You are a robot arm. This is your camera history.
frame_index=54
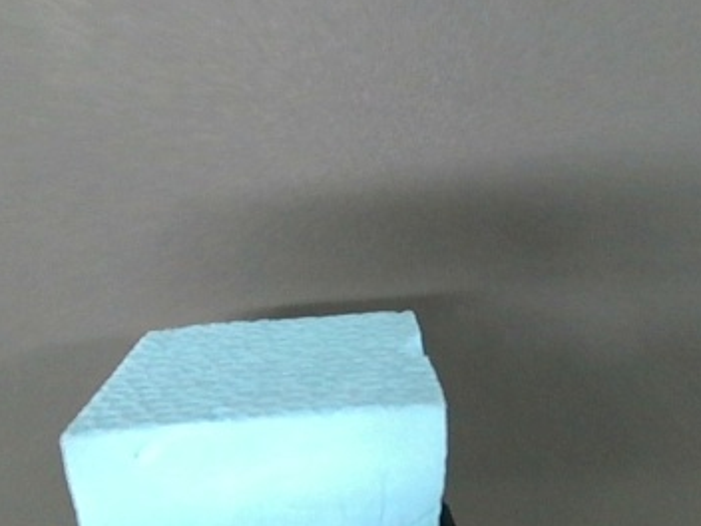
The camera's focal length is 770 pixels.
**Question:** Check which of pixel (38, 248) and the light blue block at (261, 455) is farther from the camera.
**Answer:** pixel (38, 248)

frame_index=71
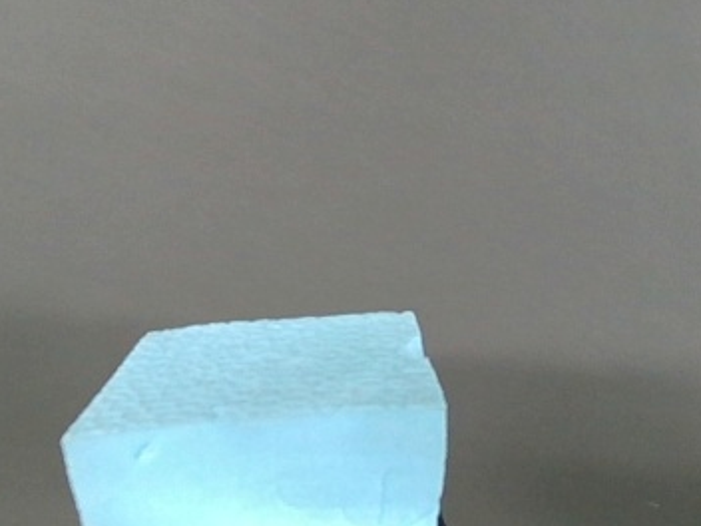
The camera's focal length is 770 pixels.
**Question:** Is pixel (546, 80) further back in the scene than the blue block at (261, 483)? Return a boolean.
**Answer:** true

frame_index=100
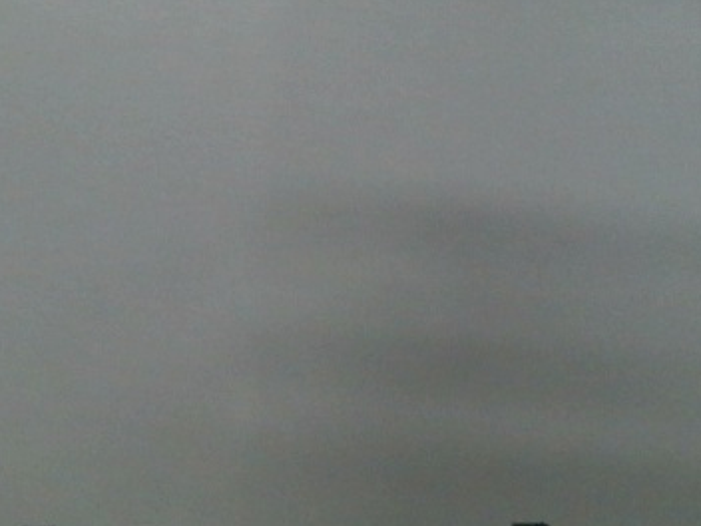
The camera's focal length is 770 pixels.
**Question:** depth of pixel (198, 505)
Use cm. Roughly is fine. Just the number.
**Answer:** 57

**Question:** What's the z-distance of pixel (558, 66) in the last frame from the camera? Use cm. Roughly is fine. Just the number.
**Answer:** 49

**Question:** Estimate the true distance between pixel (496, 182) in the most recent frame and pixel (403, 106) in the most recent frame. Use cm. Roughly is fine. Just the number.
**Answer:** 8

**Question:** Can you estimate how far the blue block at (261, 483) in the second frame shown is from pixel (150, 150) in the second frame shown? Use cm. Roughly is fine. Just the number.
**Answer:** 26

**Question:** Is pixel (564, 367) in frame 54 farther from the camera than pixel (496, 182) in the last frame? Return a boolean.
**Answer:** false

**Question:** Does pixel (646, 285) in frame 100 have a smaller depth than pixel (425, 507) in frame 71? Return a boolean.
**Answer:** false

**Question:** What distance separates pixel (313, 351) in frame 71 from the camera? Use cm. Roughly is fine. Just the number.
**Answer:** 15

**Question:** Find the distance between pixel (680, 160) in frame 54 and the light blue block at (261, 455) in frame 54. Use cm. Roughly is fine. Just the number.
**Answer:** 15

